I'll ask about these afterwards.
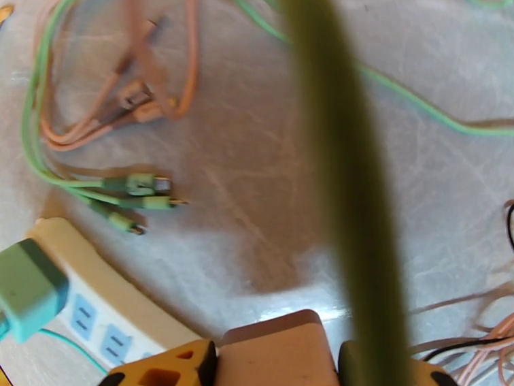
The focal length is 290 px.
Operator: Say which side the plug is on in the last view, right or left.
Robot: left
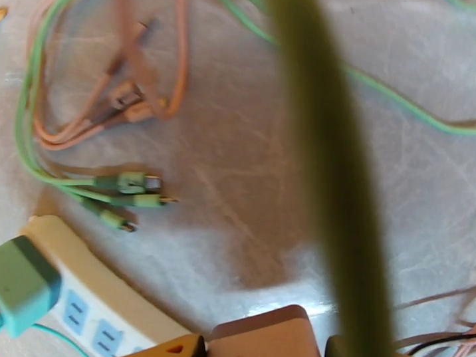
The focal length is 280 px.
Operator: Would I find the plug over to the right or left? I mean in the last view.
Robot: left
